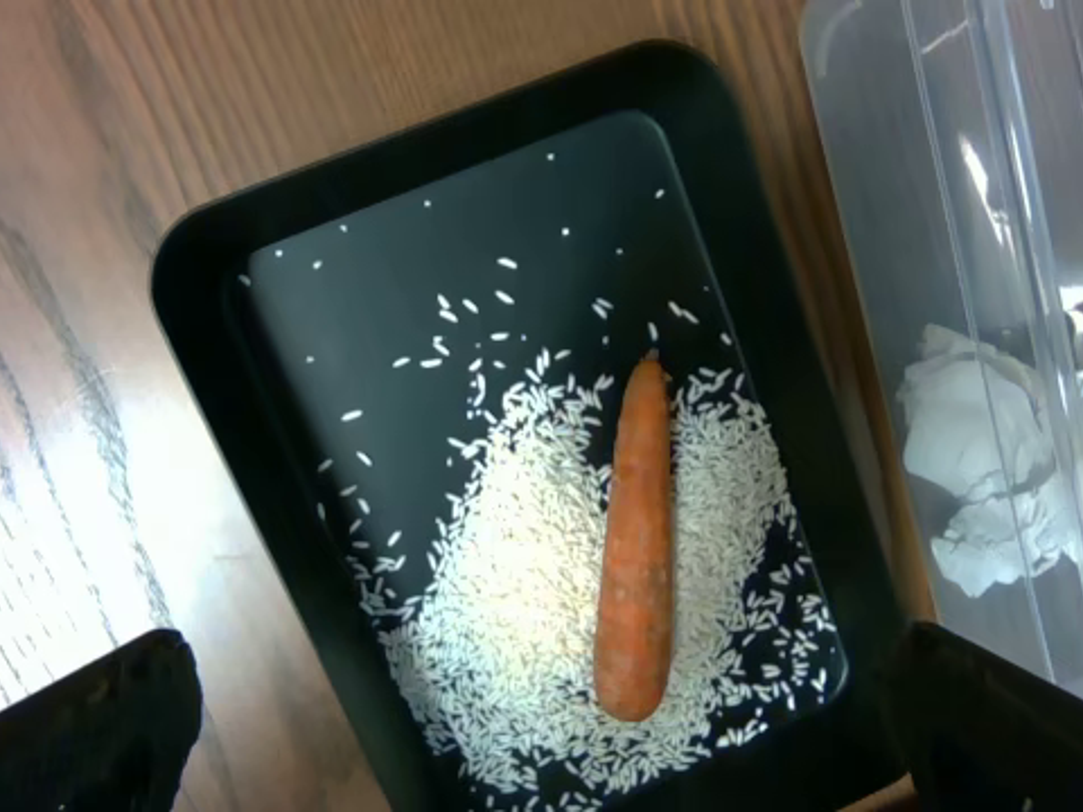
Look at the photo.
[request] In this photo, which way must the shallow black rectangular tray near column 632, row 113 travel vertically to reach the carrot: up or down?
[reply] down
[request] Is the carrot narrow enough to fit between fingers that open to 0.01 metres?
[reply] Nope
